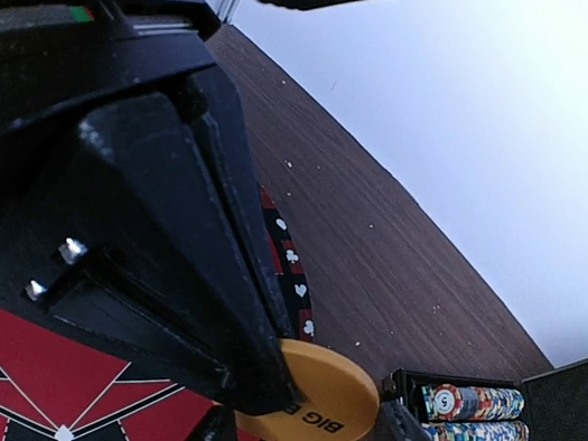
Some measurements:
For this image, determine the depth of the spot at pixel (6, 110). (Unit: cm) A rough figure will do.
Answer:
Approx. 3 centimetres.
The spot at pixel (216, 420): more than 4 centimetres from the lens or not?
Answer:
Yep.
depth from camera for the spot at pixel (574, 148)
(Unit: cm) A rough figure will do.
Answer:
Approx. 42 centimetres.
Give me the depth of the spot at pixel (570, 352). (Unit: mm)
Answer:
Approx. 499 millimetres.
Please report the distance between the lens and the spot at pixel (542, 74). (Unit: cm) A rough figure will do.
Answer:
Approx. 42 centimetres.
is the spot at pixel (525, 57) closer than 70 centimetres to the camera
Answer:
Yep.
